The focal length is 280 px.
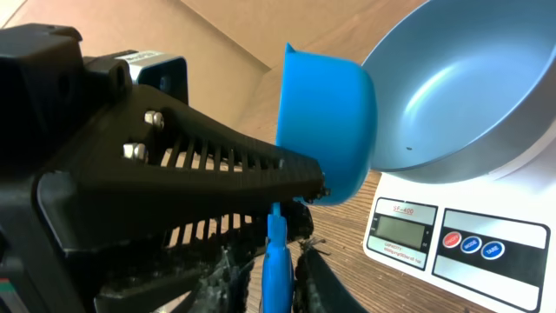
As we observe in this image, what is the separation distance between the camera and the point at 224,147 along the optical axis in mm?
101

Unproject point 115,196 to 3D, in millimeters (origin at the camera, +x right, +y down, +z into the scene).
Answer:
(-35, 9, 61)

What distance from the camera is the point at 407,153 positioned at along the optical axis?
268 millimetres

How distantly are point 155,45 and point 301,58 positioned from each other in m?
0.838

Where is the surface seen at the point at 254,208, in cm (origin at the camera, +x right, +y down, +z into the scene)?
(-0.6, 1.6, 8.7)

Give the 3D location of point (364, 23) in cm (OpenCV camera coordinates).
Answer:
(17.7, -26.4, 56.0)

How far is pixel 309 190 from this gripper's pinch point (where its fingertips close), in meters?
0.026

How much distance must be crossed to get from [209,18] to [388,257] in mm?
827

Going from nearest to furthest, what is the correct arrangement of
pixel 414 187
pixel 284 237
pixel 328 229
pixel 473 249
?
pixel 284 237 < pixel 473 249 < pixel 414 187 < pixel 328 229

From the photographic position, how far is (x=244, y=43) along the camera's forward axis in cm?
89.2

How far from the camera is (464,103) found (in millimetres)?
248

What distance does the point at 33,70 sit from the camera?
0.062 m

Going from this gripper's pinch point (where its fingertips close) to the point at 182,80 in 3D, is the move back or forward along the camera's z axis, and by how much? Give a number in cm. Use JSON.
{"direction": "forward", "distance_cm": 6.1}

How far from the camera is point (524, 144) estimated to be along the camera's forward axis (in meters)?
0.174

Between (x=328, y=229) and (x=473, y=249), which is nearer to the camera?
(x=473, y=249)

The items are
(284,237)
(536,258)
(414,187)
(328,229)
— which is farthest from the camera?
(328,229)

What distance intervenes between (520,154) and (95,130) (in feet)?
0.783

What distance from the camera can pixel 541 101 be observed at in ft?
0.501

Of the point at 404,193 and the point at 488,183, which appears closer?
the point at 488,183

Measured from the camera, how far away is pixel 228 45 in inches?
37.91

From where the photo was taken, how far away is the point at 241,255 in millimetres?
81

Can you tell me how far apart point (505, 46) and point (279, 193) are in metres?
0.250

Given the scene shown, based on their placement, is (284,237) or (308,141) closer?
(284,237)

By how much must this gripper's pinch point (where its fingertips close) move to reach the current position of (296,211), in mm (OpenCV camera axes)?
(8, -13, 17)

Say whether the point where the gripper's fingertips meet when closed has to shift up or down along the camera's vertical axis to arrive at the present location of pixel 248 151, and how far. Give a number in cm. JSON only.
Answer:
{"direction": "up", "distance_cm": 3.6}

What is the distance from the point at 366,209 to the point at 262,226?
0.259 meters

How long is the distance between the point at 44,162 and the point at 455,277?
10.07 inches
